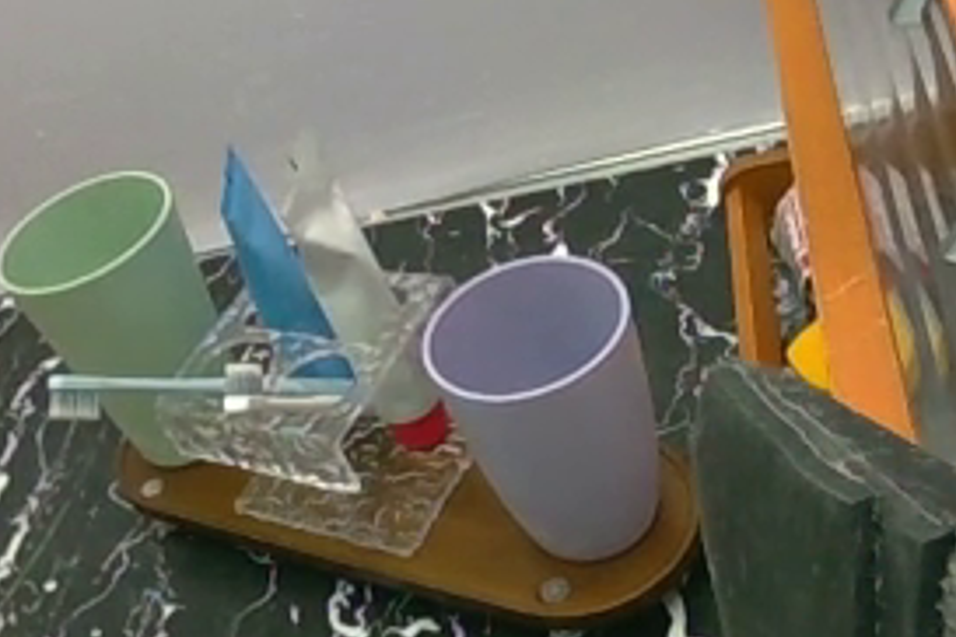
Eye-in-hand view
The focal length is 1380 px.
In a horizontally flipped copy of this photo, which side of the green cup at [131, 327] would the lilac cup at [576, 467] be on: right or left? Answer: Left.
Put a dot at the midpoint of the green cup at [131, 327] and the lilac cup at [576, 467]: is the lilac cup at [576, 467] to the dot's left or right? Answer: Right.
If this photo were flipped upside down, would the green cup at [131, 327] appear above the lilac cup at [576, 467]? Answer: No.
